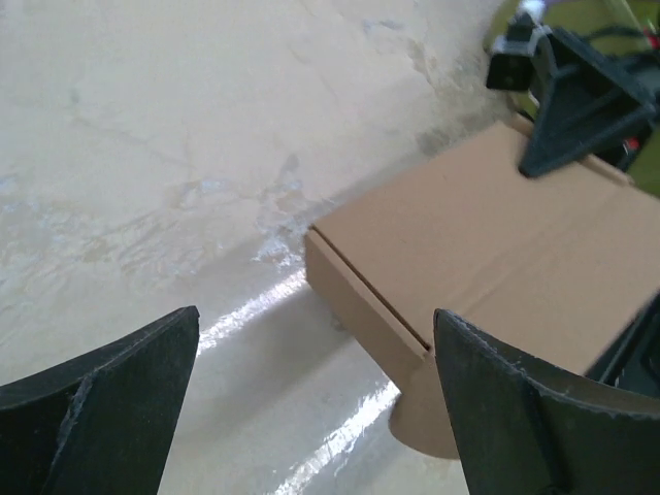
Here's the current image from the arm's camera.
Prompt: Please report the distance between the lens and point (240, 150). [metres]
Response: 0.369 metres

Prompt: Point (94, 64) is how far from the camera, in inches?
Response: 13.8 inches

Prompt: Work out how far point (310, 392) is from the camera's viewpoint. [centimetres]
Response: 30.9 centimetres

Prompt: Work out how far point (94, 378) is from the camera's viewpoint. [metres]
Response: 0.084 metres

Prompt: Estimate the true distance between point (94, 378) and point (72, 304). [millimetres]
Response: 234 millimetres

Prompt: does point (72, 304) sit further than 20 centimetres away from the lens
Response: yes

